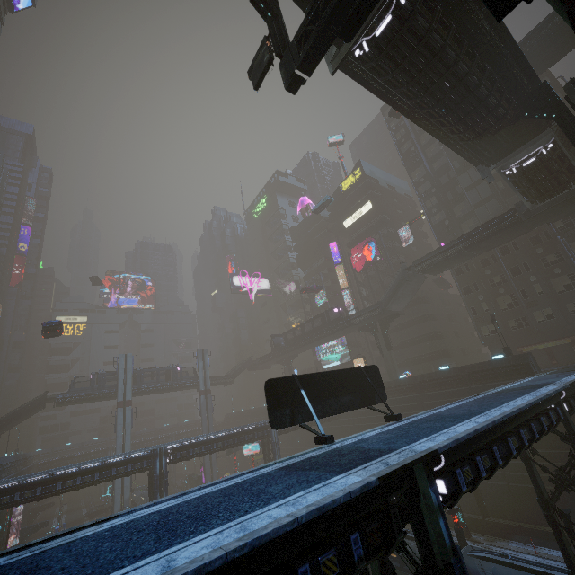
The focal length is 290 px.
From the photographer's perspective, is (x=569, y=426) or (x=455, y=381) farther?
(x=455, y=381)

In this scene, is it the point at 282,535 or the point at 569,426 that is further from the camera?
the point at 569,426

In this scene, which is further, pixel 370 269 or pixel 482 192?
pixel 370 269

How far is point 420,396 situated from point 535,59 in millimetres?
37937

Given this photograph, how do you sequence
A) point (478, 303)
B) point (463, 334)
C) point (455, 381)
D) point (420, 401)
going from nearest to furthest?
point (455, 381)
point (420, 401)
point (478, 303)
point (463, 334)

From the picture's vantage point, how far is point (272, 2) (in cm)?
1244

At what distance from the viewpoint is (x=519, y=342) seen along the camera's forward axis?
36344 millimetres

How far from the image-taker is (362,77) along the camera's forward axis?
53.4 feet

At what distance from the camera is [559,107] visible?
16.8 m

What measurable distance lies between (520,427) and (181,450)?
3067 centimetres

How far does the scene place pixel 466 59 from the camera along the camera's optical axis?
577 inches

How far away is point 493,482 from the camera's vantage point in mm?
28219

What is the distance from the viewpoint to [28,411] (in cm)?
4325

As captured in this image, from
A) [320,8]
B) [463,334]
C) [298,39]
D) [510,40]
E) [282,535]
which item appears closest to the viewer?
[282,535]

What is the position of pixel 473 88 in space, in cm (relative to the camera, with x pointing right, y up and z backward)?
(1030, 1105, -1597)

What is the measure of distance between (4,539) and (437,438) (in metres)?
49.4

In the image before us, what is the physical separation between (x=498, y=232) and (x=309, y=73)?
28916 mm

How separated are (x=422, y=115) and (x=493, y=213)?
27565 millimetres

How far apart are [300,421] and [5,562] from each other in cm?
934

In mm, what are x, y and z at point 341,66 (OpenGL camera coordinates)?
(2939, 11976, -15547)

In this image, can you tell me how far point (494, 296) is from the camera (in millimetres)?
38906

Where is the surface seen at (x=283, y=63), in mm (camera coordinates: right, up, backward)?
(-159, 8820, -11312)

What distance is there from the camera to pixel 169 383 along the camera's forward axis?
181 ft
